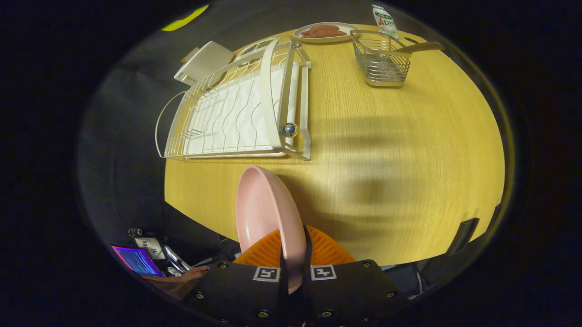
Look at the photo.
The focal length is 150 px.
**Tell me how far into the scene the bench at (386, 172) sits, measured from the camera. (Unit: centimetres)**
around 18.1 cm

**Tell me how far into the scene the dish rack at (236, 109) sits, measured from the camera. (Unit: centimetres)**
around 31.3 cm

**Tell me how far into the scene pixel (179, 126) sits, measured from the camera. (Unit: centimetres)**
around 44.6 cm

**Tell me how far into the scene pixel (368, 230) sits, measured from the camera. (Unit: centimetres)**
around 17.7 cm

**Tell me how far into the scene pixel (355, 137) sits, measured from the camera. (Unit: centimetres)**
around 20.7 cm

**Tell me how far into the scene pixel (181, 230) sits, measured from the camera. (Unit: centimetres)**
around 80.5 cm

